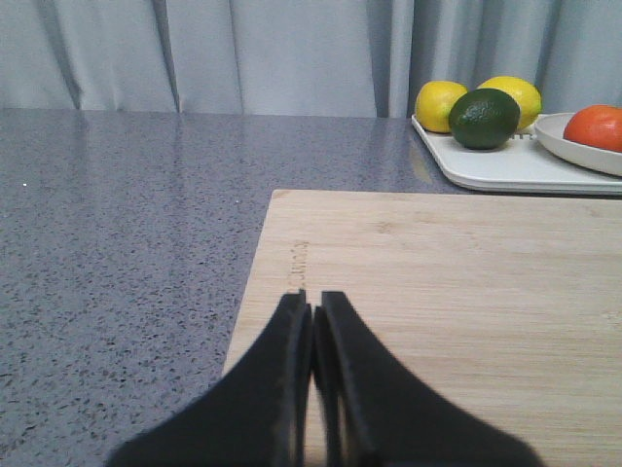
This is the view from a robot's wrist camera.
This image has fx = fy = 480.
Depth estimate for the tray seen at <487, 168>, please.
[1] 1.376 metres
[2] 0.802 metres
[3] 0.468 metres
[3]
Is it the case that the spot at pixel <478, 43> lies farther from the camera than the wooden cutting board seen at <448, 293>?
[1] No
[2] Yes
[2]
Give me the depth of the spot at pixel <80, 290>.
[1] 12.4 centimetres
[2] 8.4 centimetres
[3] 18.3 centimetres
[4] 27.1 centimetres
[4]
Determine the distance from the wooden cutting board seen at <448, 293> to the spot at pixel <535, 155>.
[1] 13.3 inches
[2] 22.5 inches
[1]
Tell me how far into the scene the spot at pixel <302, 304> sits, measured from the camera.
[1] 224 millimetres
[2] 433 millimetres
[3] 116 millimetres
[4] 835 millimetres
[3]
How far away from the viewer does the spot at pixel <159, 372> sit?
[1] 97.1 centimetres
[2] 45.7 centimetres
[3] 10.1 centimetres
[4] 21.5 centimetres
[4]
